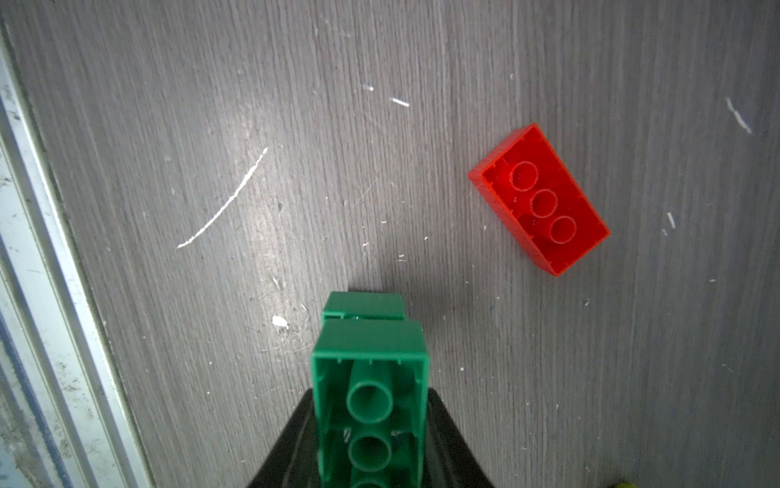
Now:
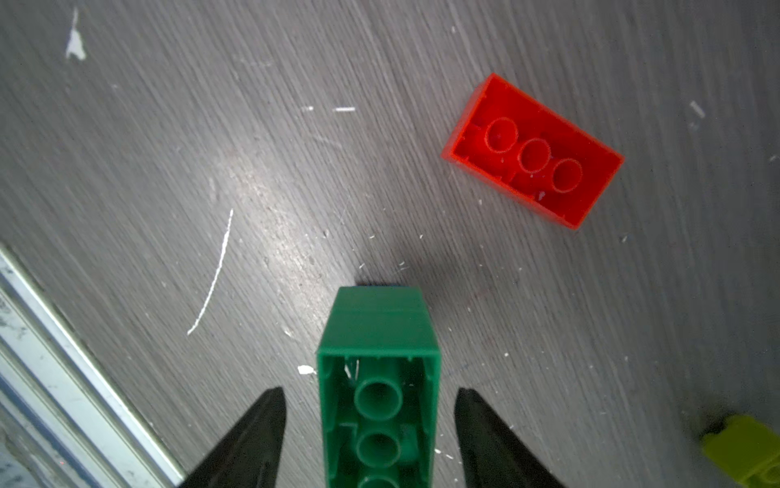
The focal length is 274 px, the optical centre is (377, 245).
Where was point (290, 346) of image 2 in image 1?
[273, 295]
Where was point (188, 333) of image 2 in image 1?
[178, 247]
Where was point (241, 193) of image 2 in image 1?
[281, 136]
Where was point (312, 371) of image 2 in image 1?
[285, 326]
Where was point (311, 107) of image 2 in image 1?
[371, 88]
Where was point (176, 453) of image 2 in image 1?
[119, 361]
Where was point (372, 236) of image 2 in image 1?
[384, 221]
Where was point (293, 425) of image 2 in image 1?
[248, 370]
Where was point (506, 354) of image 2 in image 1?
[462, 368]
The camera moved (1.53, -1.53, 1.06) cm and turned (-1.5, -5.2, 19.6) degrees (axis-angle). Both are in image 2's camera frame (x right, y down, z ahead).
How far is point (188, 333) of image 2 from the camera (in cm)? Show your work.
In image 1: (178, 247)
Lens distortion: small
With the camera's turn undone = (178, 247) rotated by (1.5, 5.2, -19.6) degrees = (224, 299)
Parallax in x = 224 − 188 = 36 px
Pixels from centre = 224 − 377 = -153 px
Depth = (focal length × move right − pixels from centre × move ahead) ÷ parallax = (274 × 1.53 − (-153) × 1.06) ÷ 36 = (419.22 − (-162.18)) ÷ 36 = 581.4 ÷ 36 = 16.1 cm
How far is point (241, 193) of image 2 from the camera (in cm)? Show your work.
In image 1: (281, 136)
Lens distortion: small
With the camera's turn undone = (281, 136) rotated by (1.5, 5.2, -19.6) degrees = (276, 165)
Parallax in x = 276 − 241 = 35 px
Pixels from centre = 276 − 377 = -101 px
Depth = (focal length × move right − pixels from centre × move ahead) ÷ parallax = (274 × 1.53 − (-101) × 1.06) ÷ 35 = (419.22 − (-107.06)) ÷ 35 = 526.28 ÷ 35 = 15.0 cm
